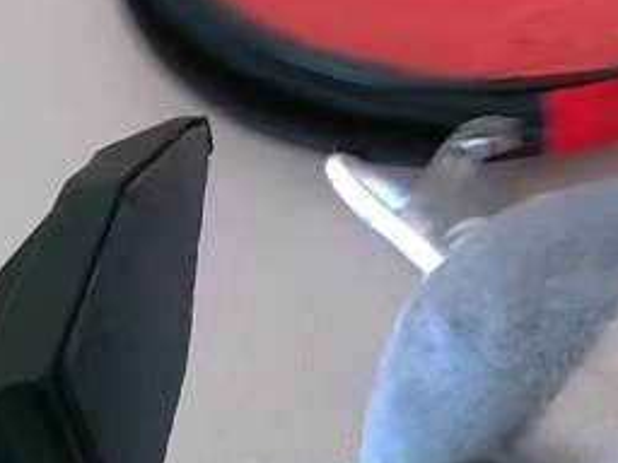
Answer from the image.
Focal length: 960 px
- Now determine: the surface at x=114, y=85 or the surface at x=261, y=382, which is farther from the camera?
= surface at x=114, y=85
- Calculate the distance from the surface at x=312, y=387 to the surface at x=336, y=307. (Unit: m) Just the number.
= 0.019
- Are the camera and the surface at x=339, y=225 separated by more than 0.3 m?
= no
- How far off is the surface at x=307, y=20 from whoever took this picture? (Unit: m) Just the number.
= 0.256
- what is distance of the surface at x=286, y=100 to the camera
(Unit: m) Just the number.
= 0.249
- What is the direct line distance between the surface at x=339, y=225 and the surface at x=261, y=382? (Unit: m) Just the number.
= 0.042
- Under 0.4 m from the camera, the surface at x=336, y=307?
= yes
